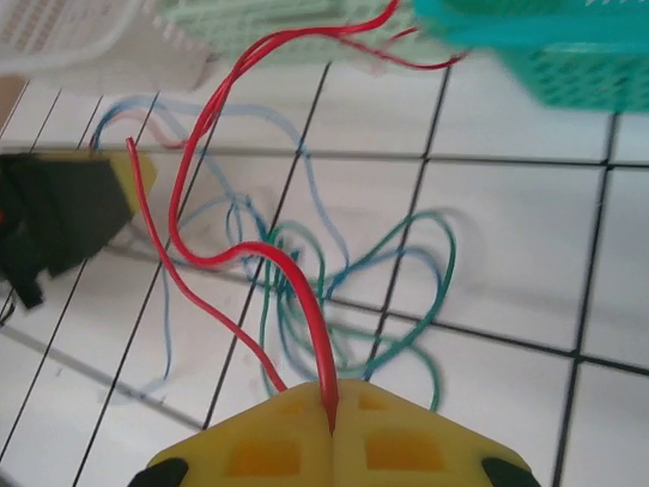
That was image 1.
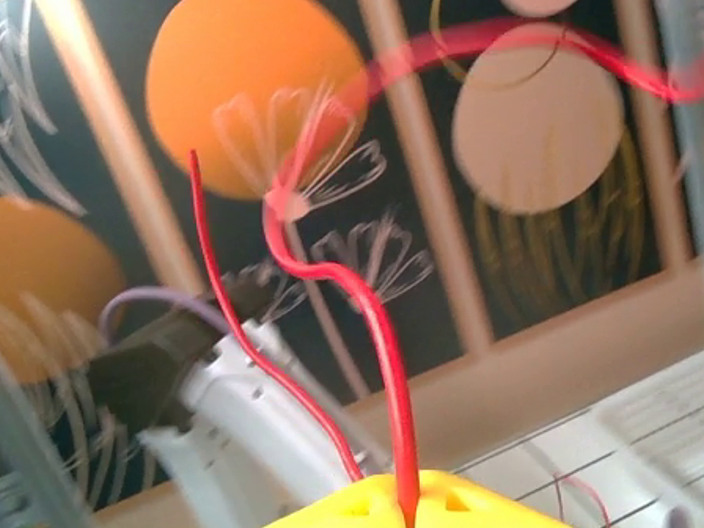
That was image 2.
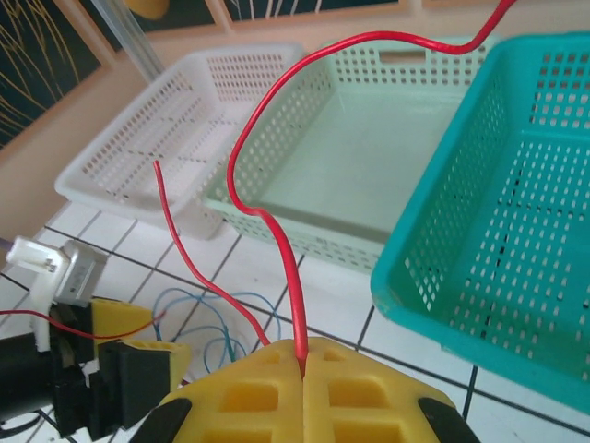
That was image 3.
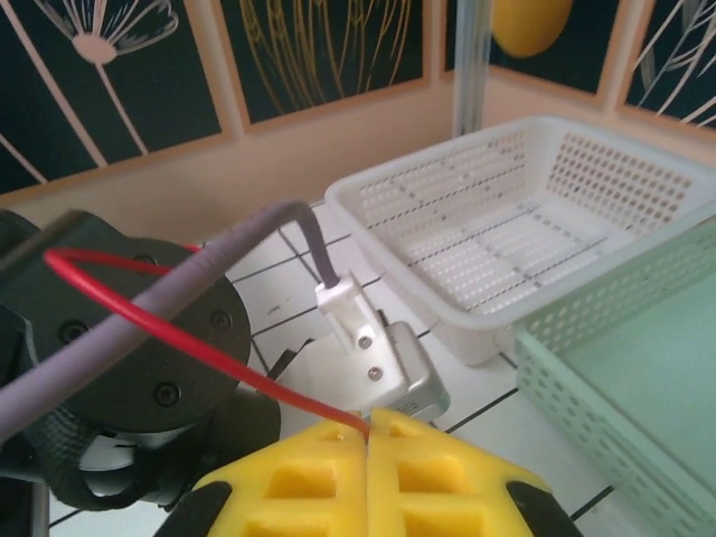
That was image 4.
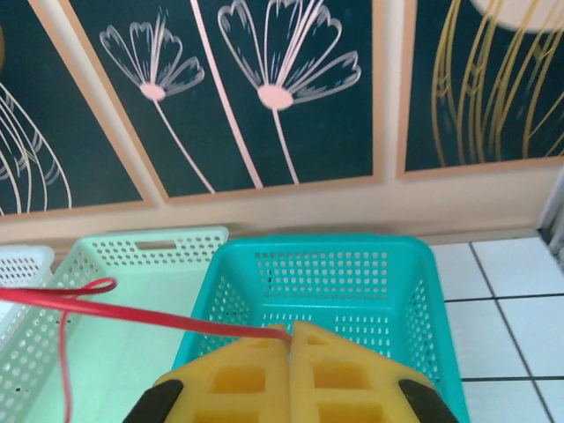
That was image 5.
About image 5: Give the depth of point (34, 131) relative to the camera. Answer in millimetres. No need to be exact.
467 mm

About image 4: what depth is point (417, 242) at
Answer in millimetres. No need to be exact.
557 mm

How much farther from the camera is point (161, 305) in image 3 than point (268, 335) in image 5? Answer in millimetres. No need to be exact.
370 mm

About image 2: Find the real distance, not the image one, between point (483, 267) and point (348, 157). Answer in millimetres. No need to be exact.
249 mm

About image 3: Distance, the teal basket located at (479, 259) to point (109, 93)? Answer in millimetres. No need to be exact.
792 mm

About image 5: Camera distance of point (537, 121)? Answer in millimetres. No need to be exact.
422 mm

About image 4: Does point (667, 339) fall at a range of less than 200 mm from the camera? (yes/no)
no

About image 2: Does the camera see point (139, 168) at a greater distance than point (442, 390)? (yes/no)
no

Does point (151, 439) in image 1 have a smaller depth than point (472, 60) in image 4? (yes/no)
yes

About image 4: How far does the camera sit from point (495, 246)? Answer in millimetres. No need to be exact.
543 mm

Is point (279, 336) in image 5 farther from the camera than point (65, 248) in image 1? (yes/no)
no

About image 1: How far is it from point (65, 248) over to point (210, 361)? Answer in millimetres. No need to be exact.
121 mm

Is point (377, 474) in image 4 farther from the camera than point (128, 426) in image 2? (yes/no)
no

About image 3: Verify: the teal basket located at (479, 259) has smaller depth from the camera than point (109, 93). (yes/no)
yes

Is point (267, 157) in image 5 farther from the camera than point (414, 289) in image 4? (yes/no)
yes

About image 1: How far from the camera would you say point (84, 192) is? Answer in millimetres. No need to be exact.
254 mm

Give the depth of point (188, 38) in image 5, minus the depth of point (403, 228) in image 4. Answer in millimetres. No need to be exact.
-175 mm

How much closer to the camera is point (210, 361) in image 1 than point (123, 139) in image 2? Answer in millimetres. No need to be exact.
425 mm

